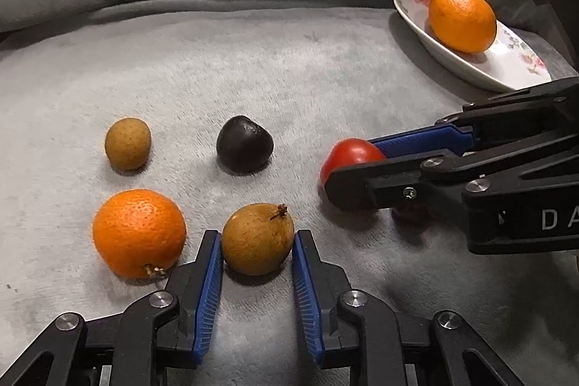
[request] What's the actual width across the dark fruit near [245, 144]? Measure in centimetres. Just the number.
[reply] 2.7
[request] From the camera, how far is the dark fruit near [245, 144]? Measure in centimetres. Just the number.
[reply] 14.6
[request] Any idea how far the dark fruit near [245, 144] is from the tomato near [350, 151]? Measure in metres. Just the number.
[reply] 0.048
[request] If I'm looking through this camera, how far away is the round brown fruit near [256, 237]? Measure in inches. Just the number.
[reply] 4.2
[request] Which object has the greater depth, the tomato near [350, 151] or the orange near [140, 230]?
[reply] tomato
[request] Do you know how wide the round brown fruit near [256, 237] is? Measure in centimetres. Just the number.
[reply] 2.6
